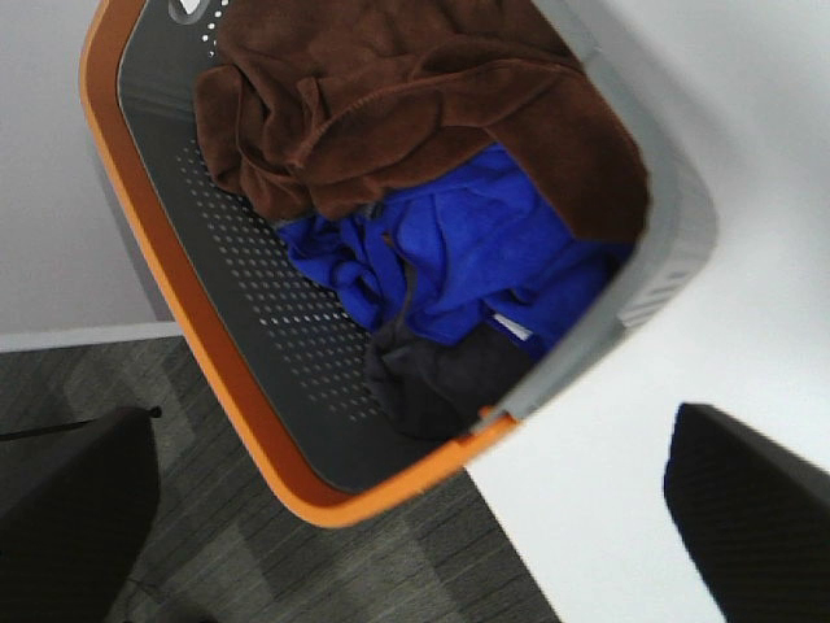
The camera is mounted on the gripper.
gripper has to go right for the blue cloth at pixel (488, 249)? True or false?
=> True
How far ahead along the tool axis is the blue cloth at pixel (488, 249) from the TCP? No need to be exact.
=> 27 cm
